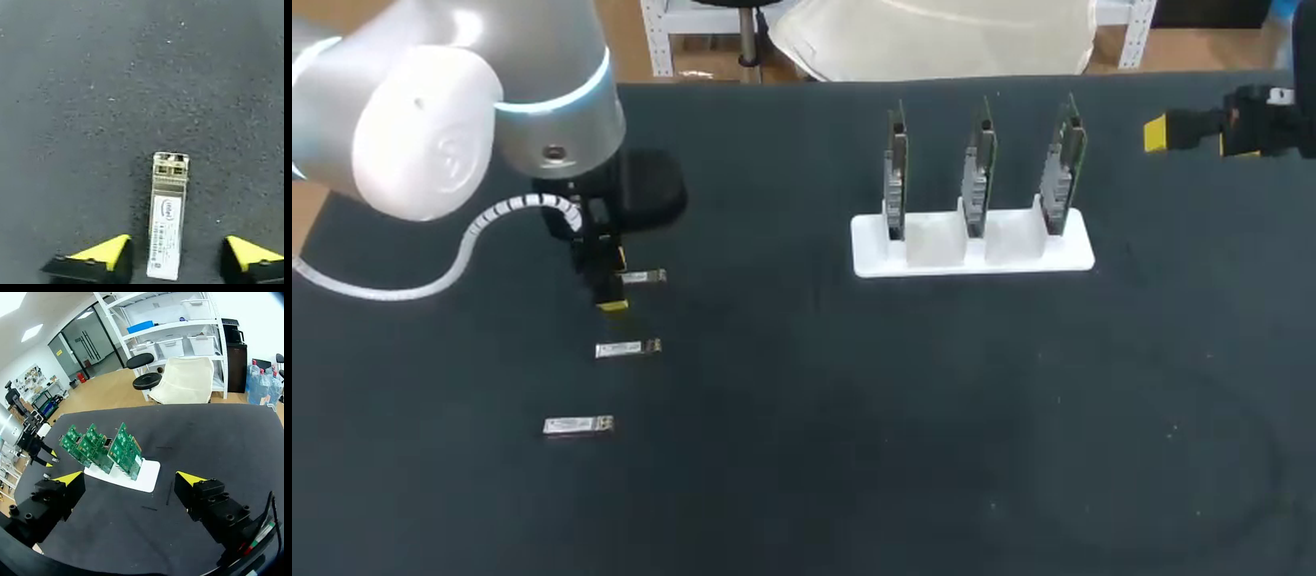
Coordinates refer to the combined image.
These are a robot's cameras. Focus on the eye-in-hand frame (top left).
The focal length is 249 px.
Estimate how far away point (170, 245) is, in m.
0.10
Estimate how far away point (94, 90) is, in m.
0.11
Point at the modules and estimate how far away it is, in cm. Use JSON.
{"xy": [165, 233], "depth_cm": 10.1}
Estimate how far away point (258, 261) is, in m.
0.08
